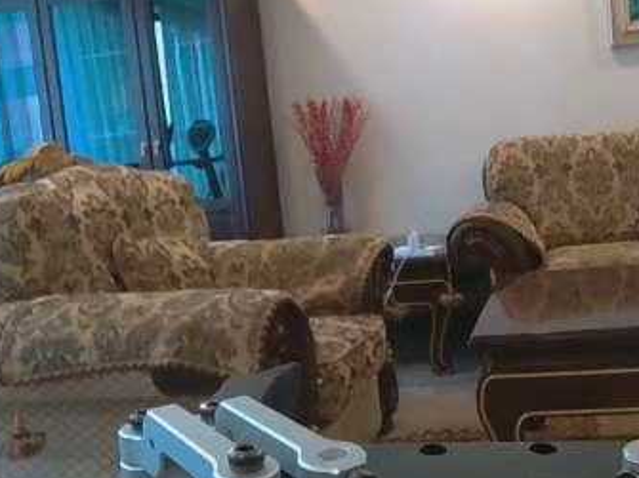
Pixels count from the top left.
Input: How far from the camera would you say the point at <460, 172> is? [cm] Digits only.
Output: 378.8
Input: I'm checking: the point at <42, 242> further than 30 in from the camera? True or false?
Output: true
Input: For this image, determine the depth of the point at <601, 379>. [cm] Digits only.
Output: 164.0
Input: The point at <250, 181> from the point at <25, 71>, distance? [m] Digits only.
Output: 1.336
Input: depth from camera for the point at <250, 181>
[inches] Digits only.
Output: 149.4
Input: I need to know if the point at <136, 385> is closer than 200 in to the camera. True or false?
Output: true
